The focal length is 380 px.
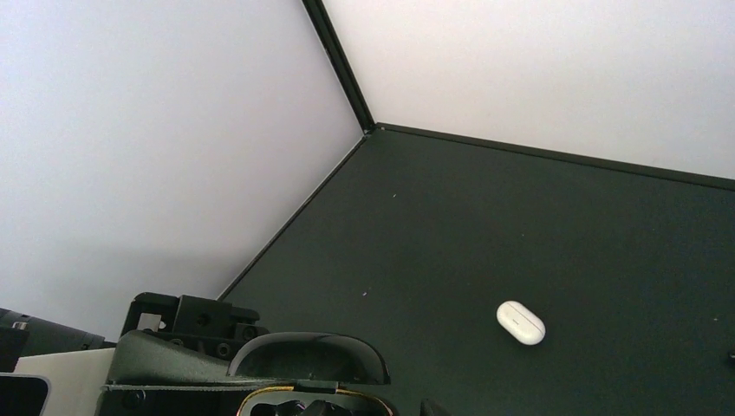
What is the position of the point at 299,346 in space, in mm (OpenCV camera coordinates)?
(-21, 44, 121)

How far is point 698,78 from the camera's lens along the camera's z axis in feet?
1.59

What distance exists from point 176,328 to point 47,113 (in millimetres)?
543

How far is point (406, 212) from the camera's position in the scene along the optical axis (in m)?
0.74

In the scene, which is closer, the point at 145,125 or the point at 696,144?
the point at 696,144

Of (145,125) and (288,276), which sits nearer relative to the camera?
(145,125)

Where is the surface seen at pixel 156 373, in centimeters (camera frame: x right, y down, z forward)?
(-8.0, 6.4, 14.4)

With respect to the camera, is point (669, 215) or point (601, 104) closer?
point (669, 215)

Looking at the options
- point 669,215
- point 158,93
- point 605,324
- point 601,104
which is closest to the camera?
point 605,324

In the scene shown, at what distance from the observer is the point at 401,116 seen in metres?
0.92

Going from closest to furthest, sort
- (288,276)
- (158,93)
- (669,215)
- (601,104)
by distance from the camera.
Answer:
1. (669,215)
2. (601,104)
3. (158,93)
4. (288,276)

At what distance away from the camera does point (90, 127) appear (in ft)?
1.92

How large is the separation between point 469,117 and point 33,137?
2.451ft

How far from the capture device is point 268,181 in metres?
0.86

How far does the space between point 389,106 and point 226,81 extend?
1.266 feet

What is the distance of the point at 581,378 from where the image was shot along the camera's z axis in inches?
17.89

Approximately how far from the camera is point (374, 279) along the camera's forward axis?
663mm

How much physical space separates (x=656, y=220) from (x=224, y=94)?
2.506ft

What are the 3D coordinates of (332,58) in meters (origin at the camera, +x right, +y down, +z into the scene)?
(-0.073, -0.357, 0.886)

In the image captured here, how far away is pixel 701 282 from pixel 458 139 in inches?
19.00

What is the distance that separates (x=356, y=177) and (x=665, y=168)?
0.57 metres

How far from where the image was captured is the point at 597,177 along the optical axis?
63.1 centimetres

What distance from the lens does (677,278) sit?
0.49 meters
